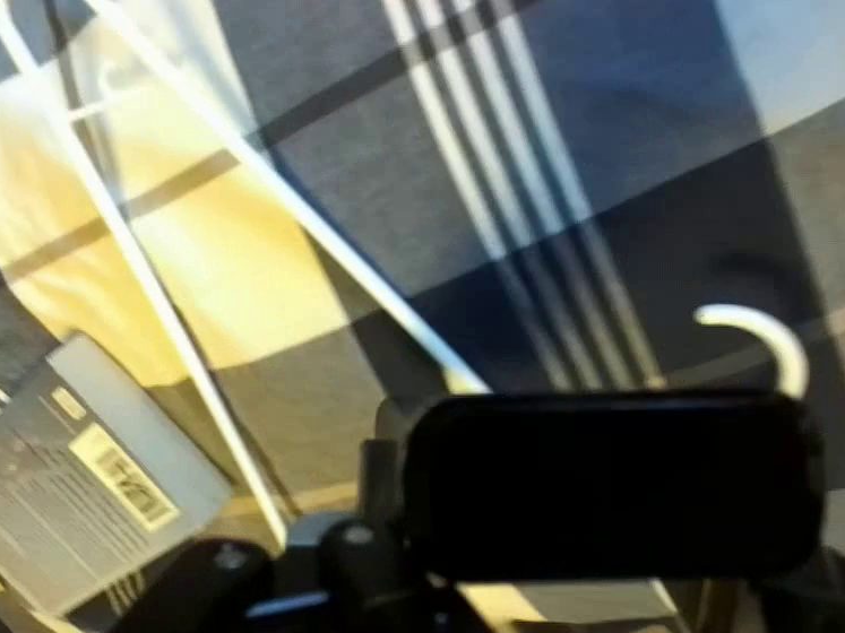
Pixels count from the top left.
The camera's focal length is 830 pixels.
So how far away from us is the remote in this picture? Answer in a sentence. The camera is separated from the remote by 100 mm.
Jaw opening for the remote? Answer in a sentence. The physical width of the remote comes out to 23 mm.
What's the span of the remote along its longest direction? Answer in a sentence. The longest visible dimension of the remote is 51 mm.
